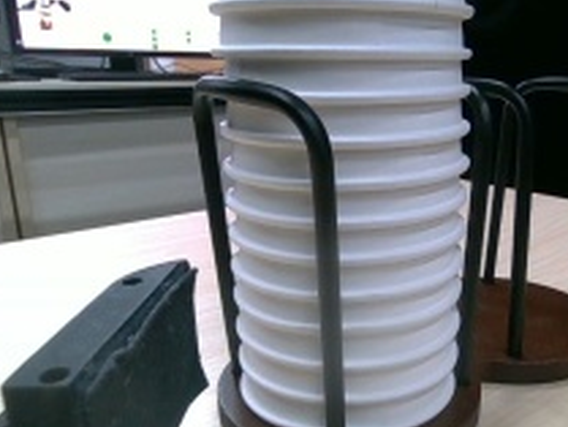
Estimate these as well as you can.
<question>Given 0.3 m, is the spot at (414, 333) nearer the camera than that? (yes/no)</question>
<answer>Yes.</answer>
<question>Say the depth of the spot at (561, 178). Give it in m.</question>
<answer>About 1.160 m.</answer>
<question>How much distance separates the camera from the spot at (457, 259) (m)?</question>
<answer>About 0.206 m.</answer>
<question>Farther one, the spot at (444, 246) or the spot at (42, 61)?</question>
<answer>The spot at (42, 61).</answer>
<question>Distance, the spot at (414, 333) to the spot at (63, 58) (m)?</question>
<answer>About 1.844 m.</answer>
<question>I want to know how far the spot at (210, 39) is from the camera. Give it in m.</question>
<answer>About 1.901 m.</answer>
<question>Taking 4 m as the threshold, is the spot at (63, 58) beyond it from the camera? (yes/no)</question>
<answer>No.</answer>
